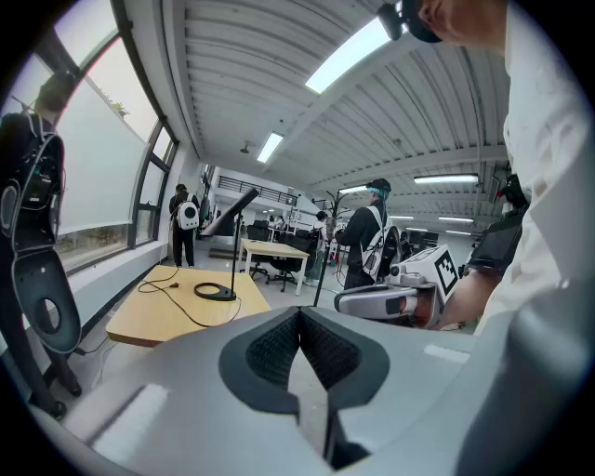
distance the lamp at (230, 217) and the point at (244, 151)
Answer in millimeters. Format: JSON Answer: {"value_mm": 2663}
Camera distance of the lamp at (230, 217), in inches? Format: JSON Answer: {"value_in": 22.6}
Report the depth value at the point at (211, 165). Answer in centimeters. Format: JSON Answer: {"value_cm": 354.8}
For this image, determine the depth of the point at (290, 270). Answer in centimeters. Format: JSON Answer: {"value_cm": 242.4}
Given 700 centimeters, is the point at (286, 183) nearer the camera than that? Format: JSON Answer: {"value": true}
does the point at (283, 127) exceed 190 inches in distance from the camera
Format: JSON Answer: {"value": false}
